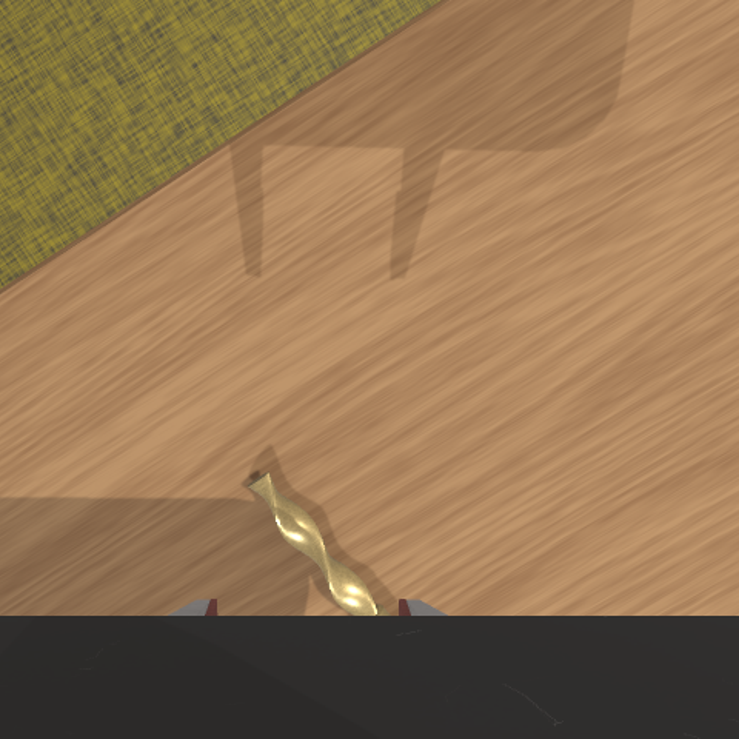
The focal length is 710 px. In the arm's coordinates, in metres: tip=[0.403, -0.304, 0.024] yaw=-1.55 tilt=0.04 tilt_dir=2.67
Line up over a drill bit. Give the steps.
Drill bit: at (314, 547)
Spot straight below the gripper: (314, 501)
Error right in the image ≈ 0.001 m
Error up in the image ≈ -0.013 m
Image right, in the arm's axes = (cos(yaw), sin(yaw)) = (cos(-1.55), sin(-1.55)) = (0.021, -1.000)
Image up, in the arm's axes = (-sin(yaw), cos(yaw)) = (1.000, 0.021)
Move = error right × image right + error up × image up = 0.001 × (0.021, -1.000) + (-0.013) × (1.000, 0.021) = (-0.013, -0.001) m
Target = tip + move = (0.403, -0.304) + (-0.013, -0.001) = (0.390, -0.305) m
Length of the move = √((-0.013)² + (-0.001)²) = 0.013 m
Lined up before moving (within 0.02 m)? 0.013 < 0.02, so yes
